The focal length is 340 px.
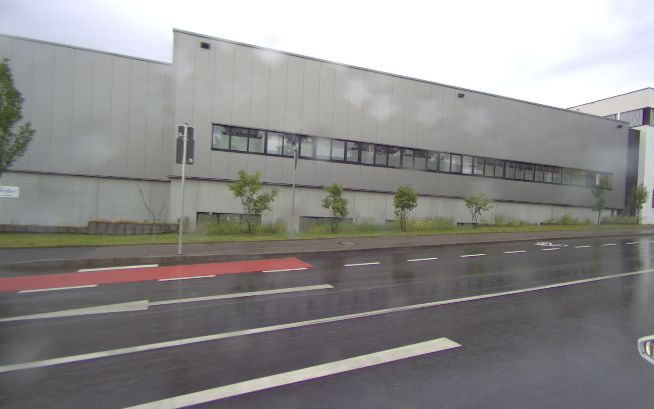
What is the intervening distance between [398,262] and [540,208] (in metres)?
17.3

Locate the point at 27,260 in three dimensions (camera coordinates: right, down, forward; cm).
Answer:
(-667, 113, 741)

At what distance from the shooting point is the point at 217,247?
940 cm

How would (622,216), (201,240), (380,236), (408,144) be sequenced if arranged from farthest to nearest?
(622,216) → (408,144) → (380,236) → (201,240)

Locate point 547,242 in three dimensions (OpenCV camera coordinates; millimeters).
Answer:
(8533, 1339, 13132)

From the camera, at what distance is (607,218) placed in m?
26.0

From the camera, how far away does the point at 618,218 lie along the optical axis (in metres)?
26.5

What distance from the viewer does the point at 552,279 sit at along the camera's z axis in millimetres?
7044

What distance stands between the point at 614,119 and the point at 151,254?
37.3 metres

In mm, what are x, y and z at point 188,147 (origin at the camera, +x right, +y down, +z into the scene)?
(-3616, -1477, 8594)

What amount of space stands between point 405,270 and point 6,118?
17.5 meters

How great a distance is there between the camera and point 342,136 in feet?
68.6

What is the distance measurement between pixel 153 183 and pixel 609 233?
2639cm

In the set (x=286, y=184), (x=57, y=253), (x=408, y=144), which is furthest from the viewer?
(x=408, y=144)

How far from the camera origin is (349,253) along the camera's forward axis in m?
9.82

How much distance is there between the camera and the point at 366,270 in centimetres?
2154

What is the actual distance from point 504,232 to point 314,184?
1063 centimetres

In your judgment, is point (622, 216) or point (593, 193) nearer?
point (593, 193)

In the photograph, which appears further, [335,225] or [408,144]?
[408,144]

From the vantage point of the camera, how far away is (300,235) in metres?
11.8

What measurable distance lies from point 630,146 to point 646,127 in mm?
2227

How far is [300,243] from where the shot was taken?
34.4 feet
